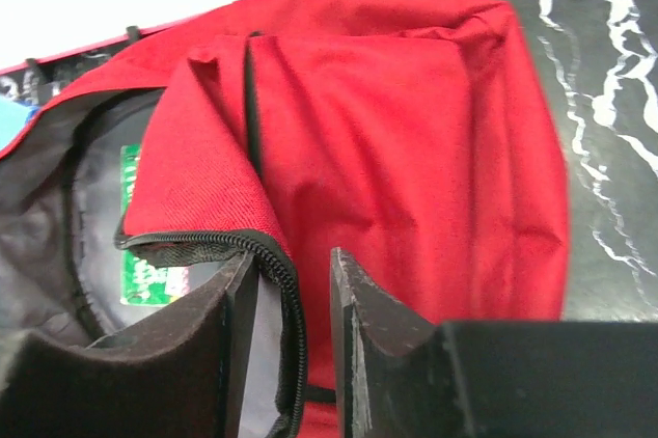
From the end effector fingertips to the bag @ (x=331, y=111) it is 0.179 m.
